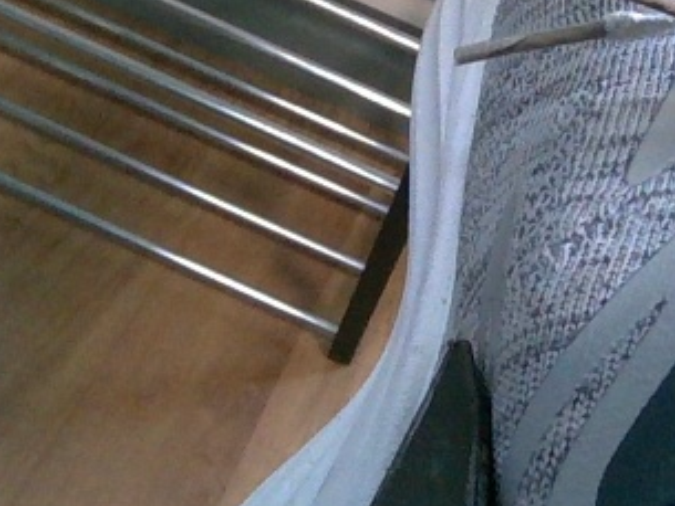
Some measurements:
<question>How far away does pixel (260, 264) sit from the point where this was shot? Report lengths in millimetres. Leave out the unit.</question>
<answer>688</answer>
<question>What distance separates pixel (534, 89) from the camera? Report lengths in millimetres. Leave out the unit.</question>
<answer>115</answer>
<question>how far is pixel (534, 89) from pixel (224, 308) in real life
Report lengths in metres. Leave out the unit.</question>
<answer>0.568</answer>
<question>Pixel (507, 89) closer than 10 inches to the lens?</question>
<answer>yes</answer>
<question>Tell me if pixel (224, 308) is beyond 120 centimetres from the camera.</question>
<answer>no</answer>
